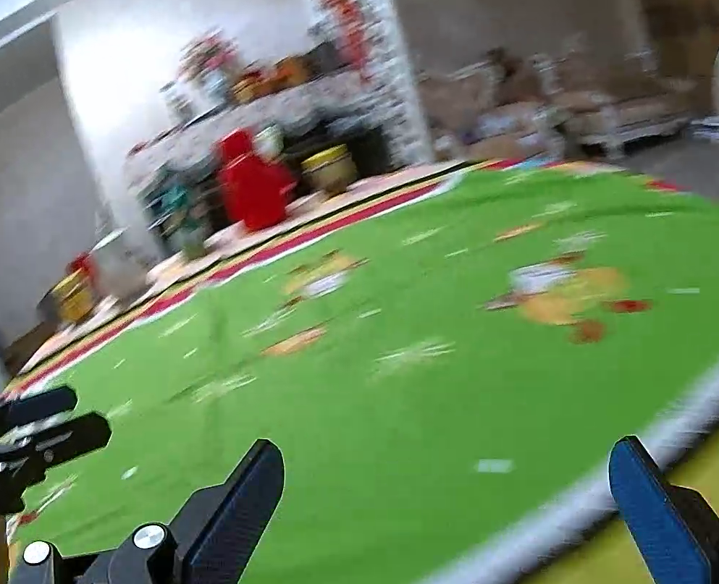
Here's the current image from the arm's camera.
[INFO] the spot at (526, 113) depth from viewpoint: 9.6 feet
[INFO] Distance (the spot at (526, 113), the spot at (400, 538)): 10.9 feet
[INFO] the spot at (400, 538) observed depth: 0.6 feet
